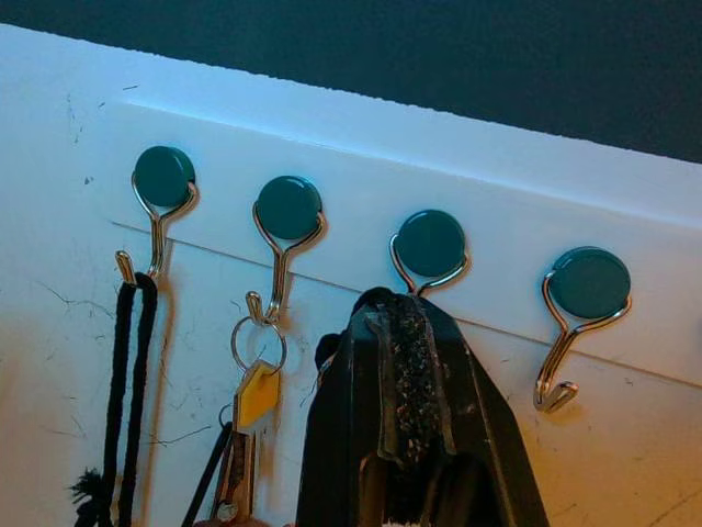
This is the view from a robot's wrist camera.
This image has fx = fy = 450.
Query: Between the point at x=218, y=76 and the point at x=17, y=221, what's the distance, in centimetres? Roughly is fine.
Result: ~9cm.
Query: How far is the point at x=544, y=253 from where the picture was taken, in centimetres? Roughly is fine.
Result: ~12cm.
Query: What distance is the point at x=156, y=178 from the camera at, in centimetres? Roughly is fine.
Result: ~14cm.
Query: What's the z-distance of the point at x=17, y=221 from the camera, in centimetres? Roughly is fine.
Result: ~16cm.
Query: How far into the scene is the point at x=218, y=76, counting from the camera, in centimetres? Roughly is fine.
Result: ~14cm.
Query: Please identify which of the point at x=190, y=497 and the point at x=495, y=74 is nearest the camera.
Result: The point at x=495, y=74.
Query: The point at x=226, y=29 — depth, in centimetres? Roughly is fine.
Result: ~14cm.
